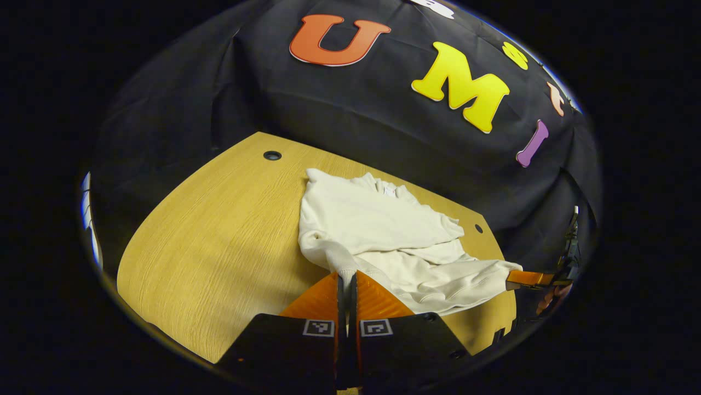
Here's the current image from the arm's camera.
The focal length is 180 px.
At which pixel can you see the wooden table, and how far away, in cm? If something is missing from the image, reply 'absent'.
Answer: (218, 241), 21 cm
Where in the image can you see a cream sweatshirt? If something is missing from the image, reply 'absent'.
Answer: (378, 225)
